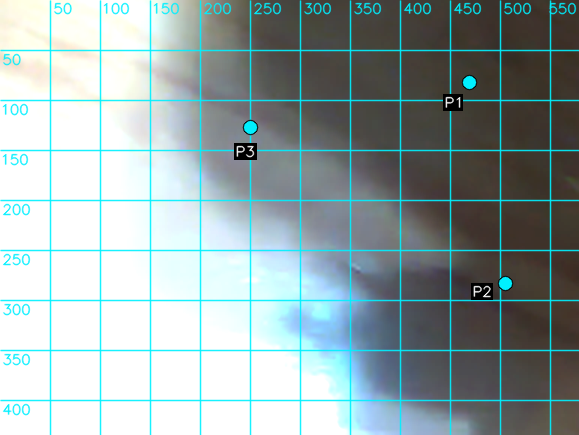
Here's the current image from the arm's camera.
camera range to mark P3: 36.7 cm
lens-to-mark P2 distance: 36.2 cm
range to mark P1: 36.4 cm
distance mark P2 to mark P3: 7.9 cm
